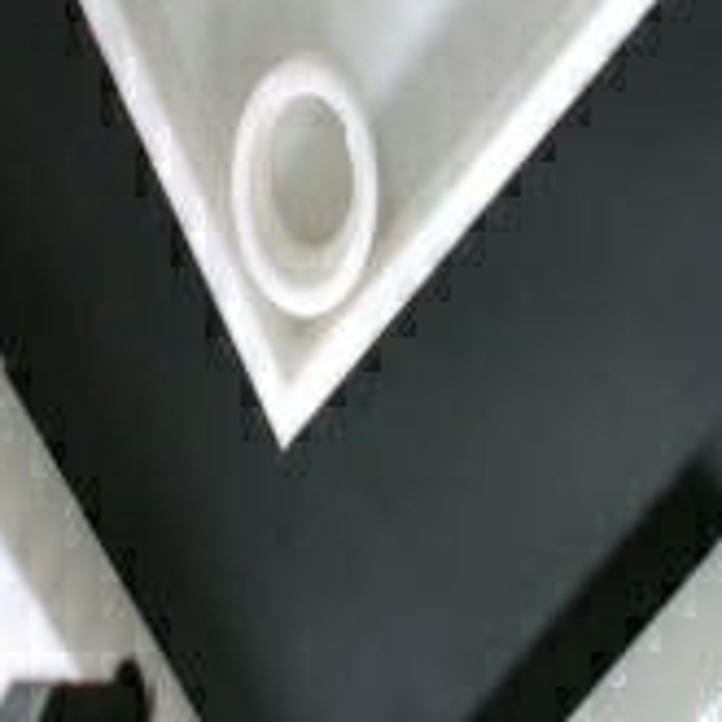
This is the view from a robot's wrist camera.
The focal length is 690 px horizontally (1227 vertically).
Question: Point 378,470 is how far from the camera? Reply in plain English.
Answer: The camera depth at point 378,470 is 0.198 m.

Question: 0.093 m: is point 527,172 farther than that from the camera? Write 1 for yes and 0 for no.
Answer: 1

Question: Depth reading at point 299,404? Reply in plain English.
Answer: Point 299,404 is at a depth of 0.169 m.

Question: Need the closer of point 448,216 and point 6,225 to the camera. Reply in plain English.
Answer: Of point 448,216 and point 6,225, the camera is closer to point 448,216.

